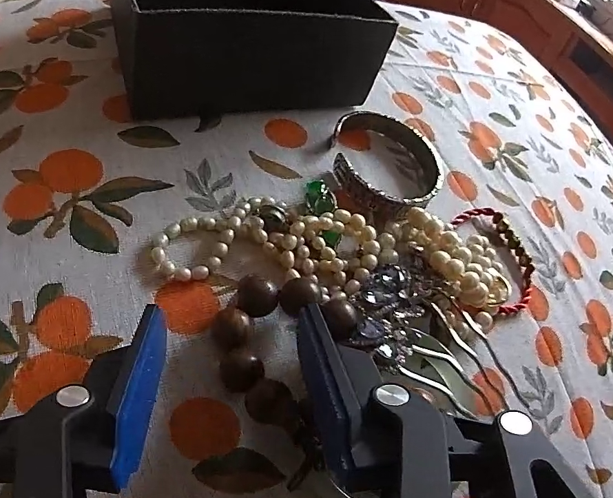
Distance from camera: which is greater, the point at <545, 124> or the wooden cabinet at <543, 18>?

The wooden cabinet at <543, 18>.

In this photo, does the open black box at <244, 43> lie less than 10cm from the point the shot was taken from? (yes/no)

no

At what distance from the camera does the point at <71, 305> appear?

Approximately 12.3cm.

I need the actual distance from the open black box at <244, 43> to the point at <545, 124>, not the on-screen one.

Close to 27.8cm.

